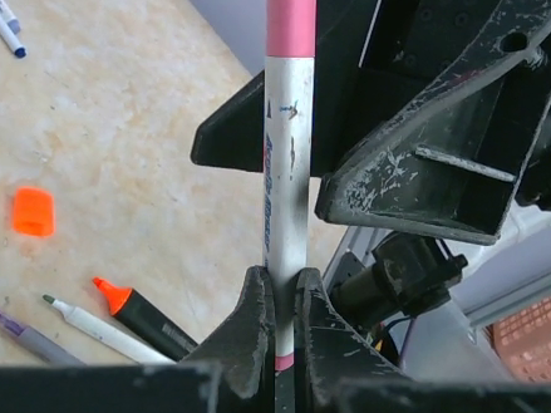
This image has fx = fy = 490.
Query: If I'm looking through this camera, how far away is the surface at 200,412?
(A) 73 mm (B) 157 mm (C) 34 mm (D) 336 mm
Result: (C) 34 mm
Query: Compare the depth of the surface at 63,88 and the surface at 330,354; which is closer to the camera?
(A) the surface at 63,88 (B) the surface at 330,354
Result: (B) the surface at 330,354
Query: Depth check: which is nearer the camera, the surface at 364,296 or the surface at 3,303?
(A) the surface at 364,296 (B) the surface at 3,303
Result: (B) the surface at 3,303
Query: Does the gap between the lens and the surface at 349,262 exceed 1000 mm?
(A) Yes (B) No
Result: (B) No
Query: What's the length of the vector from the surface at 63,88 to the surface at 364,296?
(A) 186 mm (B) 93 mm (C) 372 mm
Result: (C) 372 mm
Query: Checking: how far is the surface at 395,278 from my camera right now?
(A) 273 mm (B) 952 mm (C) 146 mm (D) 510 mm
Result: (D) 510 mm
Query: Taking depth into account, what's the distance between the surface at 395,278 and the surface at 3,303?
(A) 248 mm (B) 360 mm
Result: (B) 360 mm
